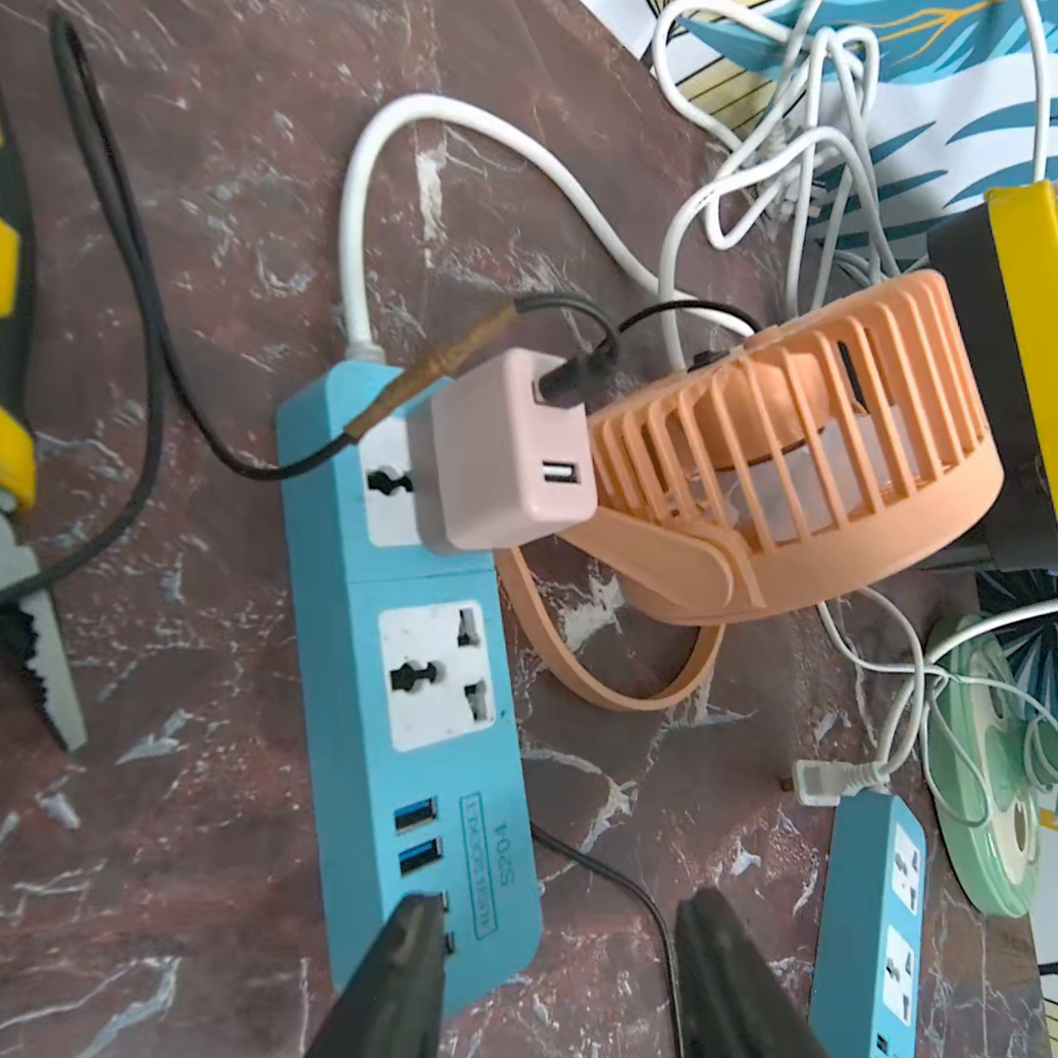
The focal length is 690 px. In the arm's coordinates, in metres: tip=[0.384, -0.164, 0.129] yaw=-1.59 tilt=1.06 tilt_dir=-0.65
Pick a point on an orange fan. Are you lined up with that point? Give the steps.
Orange fan: pixel (802, 437)
Spot straight below the gripper: (229, 854)
Gap right in the image ≈ 0.099 m
Gap up in the image ≈ 0.102 m
Image right, in the arm's axes = (cos(yaw), sin(yaw)) = (cos(-1.59), sin(-1.59)) = (-0.019, -1.000)
Image up, in the arm's axes = (-sin(yaw), cos(yaw)) = (1.000, -0.019)
Move = gap right · image right + gap up · image up = 0.099 · (-0.019, -1.000) + 0.102 · (1.000, -0.019) = (0.100, -0.101) m
New position = tip + move = (0.384, -0.164) + (0.100, -0.101) = (0.484, -0.265) m
Length of the move = √(0.100² + (-0.101)²) = 0.142 m
Lined up (within 0.02 m)? 0.142 ≥ 0.02, so no
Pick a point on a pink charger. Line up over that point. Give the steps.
Pink charger: pixel (501, 462)
Spot straight below the gripper: (229, 854)
Gap right in the image ≈ 0.023 m
Gap up in the image ≈ 0.083 m
Image right, in the arm's axes = (cos(yaw), sin(yaw)) = (cos(-1.59), sin(-1.59)) = (-0.019, -1.000)
Image up, in the arm's axes = (-sin(yaw), cos(yaw)) = (1.000, -0.019)
Move = gap right · image right + gap up · image up = 0.023 · (-0.019, -1.000) + 0.083 · (1.000, -0.019) = (0.083, -0.025) m
New position = tip + move = (0.384, -0.164) + (0.083, -0.025) = (0.467, -0.189) m
Length of the move = √(0.083² + (-0.025)²) = 0.087 m
Already lined up (within 0.02 m)? 0.087 ≥ 0.02, so no
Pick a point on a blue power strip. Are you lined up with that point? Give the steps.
Blue power strip: pixel (409, 661)
Spot straight below the gripper: (229, 854)
Gap right in the image ≈ 0.029 m
Gap up in the image ≈ 0.045 m
Image right, in the arm's axes = (cos(yaw), sin(yaw)) = (cos(-1.59), sin(-1.59)) = (-0.019, -1.000)
Image up, in the arm's axes = (-sin(yaw), cos(yaw)) = (1.000, -0.019)
Move = gap right · image right + gap up · image up = 0.029 · (-0.019, -1.000) + 0.045 · (1.000, -0.019) = (0.044, -0.030) m
New position = tip + move = (0.384, -0.164) + (0.044, -0.030) = (0.428, -0.194) m
Length of the move = √(0.044² + (-0.030)²) = 0.053 m
Lined up (within 0.02 m)? 0.053 ≥ 0.02, so no
